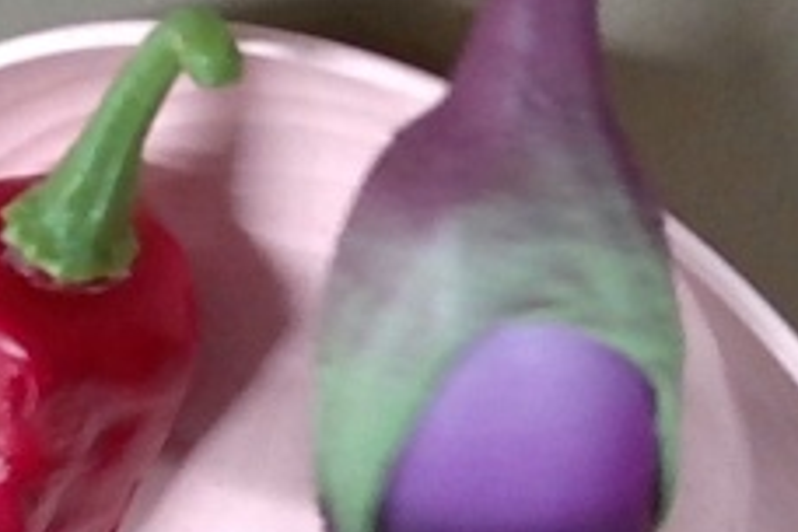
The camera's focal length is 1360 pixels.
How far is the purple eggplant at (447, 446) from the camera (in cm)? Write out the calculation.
Actual span ≈ 3.3 cm
Endpoints: (315, 440), (672, 457)
Span in the image = sqrt((672 - 315)^2 + (457 - 440)^2) = 357 px
Distance = focal length * actual span / span in the image = 1360 * 3.3 / 357 = 12.6 cm
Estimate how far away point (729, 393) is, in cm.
16.6
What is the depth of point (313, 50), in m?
0.16
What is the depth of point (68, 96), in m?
0.19
